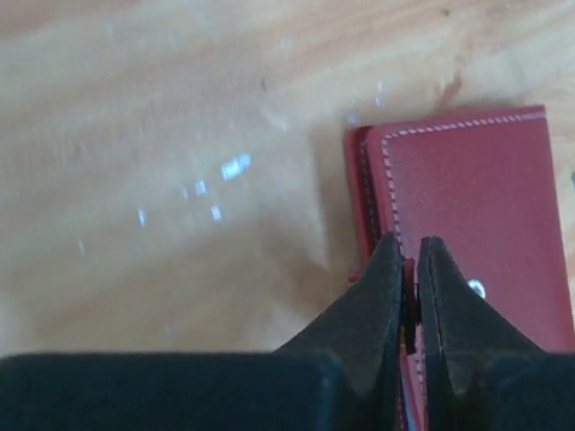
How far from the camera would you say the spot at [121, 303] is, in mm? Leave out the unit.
160
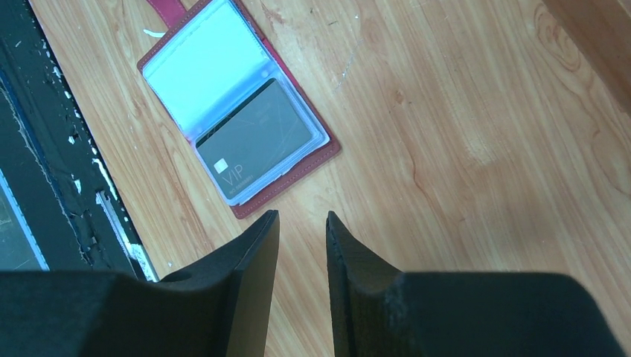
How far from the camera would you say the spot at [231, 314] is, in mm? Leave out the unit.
68
